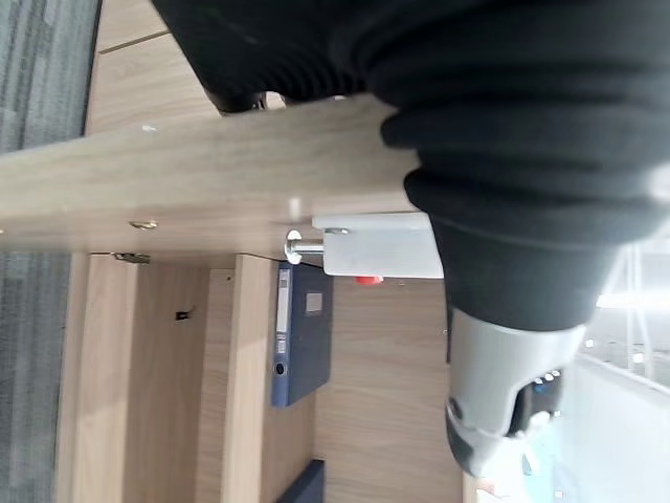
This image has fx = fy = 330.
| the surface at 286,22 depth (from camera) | 2.7 inches |
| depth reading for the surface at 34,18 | 25.4 inches |
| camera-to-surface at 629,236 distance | 2.4 inches |
